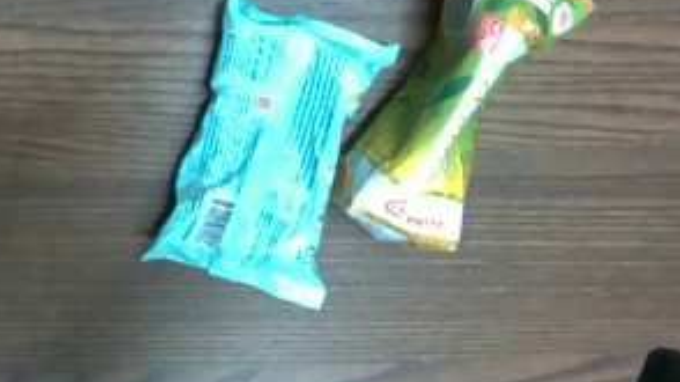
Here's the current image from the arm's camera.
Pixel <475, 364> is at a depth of 15.4 inches.
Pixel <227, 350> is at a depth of 14.3 inches.
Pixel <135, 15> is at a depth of 13.1 inches.
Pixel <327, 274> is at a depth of 14.5 inches.
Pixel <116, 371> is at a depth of 13.9 inches.
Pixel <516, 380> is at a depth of 15.7 inches.
